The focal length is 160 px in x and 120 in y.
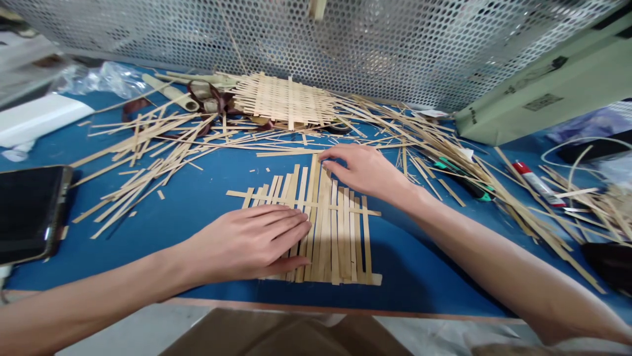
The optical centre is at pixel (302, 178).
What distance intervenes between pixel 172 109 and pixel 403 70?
53.6 cm

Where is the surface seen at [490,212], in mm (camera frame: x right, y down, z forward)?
(364, 86, 301)

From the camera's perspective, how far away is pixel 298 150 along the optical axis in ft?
1.048

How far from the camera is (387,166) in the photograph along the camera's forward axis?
0.214 metres

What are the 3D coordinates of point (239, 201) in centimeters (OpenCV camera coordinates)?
(-9.9, 4.9, 24.7)

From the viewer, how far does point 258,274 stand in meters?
0.166

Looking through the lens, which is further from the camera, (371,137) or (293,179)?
(371,137)

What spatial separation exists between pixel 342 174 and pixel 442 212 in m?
0.133

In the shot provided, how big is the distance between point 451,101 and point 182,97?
26.17 inches

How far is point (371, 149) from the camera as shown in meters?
0.223

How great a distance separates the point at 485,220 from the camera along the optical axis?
0.290 m

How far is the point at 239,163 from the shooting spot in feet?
0.949

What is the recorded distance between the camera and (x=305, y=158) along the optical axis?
12.44 inches

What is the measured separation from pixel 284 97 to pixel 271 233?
0.356 m

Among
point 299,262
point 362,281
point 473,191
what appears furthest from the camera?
point 473,191

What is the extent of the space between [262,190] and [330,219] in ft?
0.426

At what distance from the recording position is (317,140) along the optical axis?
0.342 m

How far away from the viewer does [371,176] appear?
20.6 centimetres

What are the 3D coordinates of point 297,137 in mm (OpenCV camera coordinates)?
(-9, -120, 342)

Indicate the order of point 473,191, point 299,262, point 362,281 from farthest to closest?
point 473,191
point 362,281
point 299,262

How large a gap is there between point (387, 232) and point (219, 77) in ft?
1.827

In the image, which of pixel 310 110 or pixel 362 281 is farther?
pixel 310 110

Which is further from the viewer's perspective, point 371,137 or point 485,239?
point 371,137
